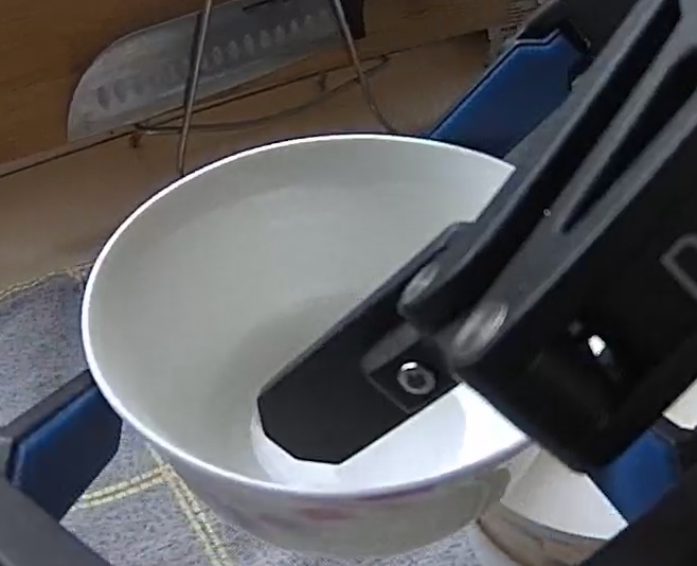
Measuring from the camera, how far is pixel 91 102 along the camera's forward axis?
1.317 ft

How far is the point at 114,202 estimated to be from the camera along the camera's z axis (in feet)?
1.50

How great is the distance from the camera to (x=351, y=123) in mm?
520

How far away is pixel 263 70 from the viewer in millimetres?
445

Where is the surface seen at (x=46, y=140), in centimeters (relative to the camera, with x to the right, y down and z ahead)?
(-16.3, -7.4, 39.8)

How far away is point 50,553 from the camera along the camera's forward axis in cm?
7.1

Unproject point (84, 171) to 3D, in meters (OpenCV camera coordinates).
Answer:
(-0.173, -0.070, 0.493)

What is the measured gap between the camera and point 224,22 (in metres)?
0.42

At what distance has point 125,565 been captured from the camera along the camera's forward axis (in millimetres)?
265

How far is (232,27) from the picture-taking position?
1.390 feet

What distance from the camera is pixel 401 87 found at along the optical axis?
0.56 m
